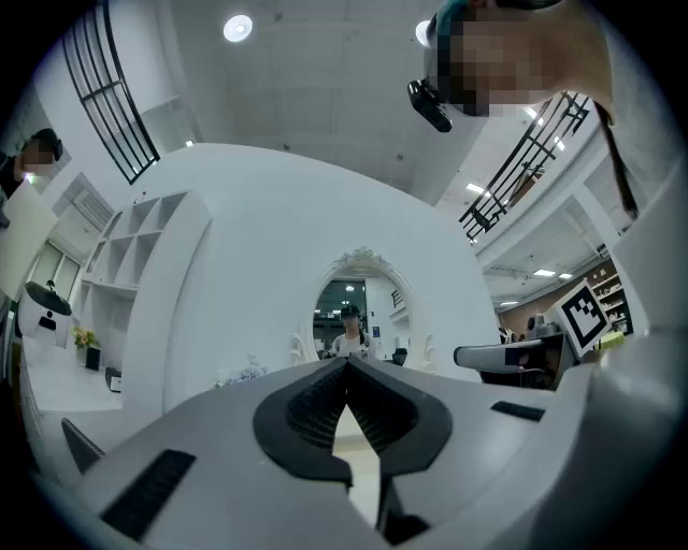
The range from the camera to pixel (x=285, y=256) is 0.814 m.
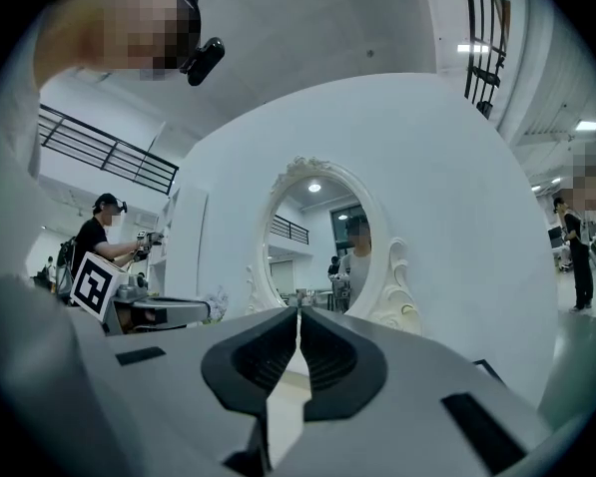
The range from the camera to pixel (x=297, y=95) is 0.883 m.
